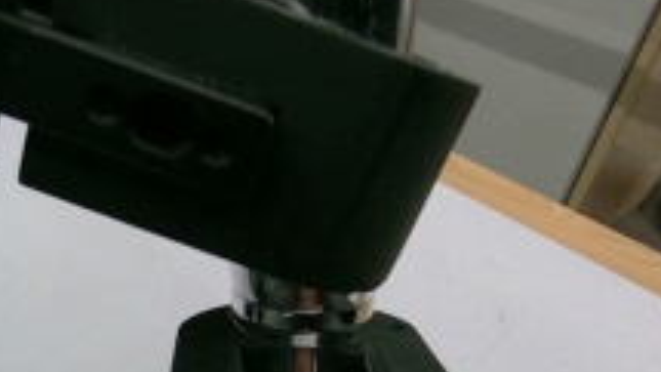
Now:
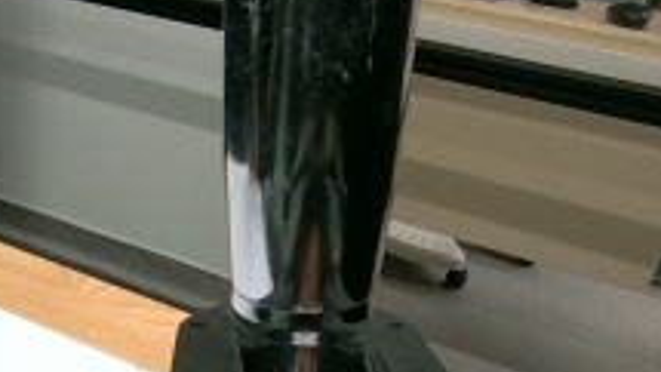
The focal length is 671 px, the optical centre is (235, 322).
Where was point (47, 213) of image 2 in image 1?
hidden
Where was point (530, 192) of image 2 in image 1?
out of view
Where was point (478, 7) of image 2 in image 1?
out of view
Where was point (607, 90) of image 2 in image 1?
out of view
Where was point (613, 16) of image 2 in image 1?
out of view
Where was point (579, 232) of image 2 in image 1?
out of view
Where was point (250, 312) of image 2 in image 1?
on the gripper
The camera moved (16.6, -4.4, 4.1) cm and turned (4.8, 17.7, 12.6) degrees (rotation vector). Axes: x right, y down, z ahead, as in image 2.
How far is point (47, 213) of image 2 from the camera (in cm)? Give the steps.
In image 1: hidden, so can't triangulate
Depth ~ 179.7 cm
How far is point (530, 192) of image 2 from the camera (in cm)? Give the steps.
In image 1: out of view, so can't triangulate
Depth ~ 123.8 cm
